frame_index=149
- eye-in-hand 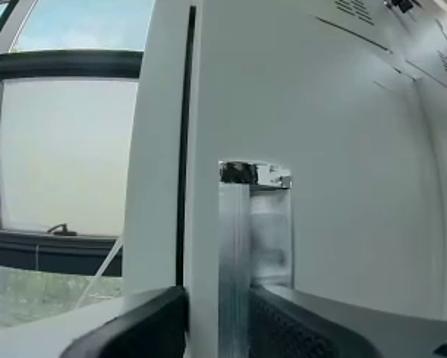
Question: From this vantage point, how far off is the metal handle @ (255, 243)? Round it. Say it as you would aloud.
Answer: Four inches

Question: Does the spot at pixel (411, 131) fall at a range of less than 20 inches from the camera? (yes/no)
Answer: Yes

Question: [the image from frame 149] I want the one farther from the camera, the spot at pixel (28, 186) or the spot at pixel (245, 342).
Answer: The spot at pixel (28, 186)

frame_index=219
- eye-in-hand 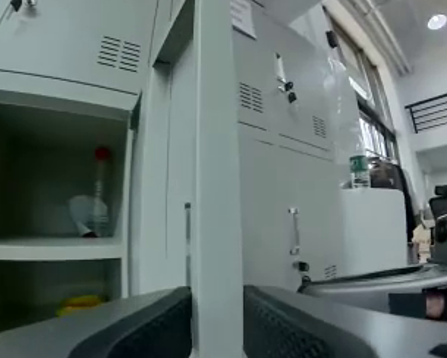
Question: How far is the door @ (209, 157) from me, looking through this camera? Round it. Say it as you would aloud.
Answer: Four inches

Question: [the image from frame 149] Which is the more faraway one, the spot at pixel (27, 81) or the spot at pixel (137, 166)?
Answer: The spot at pixel (27, 81)

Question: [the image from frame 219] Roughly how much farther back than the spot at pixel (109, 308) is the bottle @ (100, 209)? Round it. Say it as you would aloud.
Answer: Eighteen inches

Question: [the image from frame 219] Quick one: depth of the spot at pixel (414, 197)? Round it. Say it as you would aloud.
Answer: Eighty-one inches

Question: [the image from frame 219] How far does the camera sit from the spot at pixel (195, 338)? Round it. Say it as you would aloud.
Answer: Three inches

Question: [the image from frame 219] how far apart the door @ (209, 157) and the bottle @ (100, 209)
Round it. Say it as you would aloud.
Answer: Twenty-one inches

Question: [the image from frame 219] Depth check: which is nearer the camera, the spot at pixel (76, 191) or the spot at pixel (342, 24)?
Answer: The spot at pixel (76, 191)

